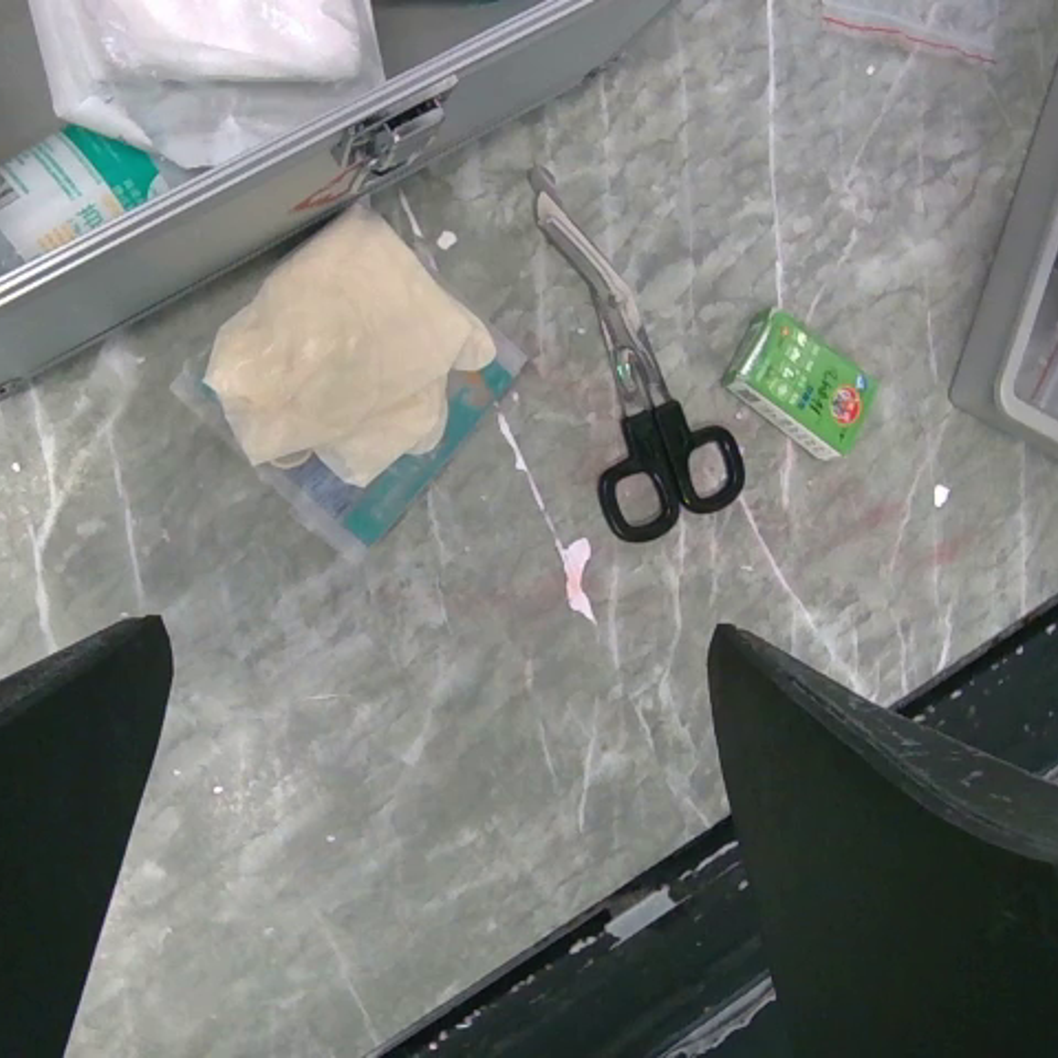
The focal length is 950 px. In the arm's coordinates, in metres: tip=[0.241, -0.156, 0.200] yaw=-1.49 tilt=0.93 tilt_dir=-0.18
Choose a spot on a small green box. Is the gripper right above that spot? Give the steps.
Small green box: at (790, 375)
Spot straight below the gripper: (280, 582)
Error right in the image ≈ 0.189 m
Error up in the image ≈ 0.080 m
Image right, in the arm's axes = (cos(yaw), sin(yaw)) = (cos(-1.49), sin(-1.49)) = (0.081, -0.997)
Image up, in the arm's axes = (-sin(yaw), cos(yaw)) = (0.997, 0.081)
Move = error right · image right + error up · image up = 0.189 · (0.081, -0.997) + 0.080 · (0.997, 0.081) = (0.095, -0.182) m
Target = tip + move = (0.241, -0.156) + (0.095, -0.182) = (0.336, -0.338) m
Distance to move = √(0.095² + (-0.182)²) = 0.205 m
Lined up (within 0.02 m)? 0.205 ≥ 0.02, so no
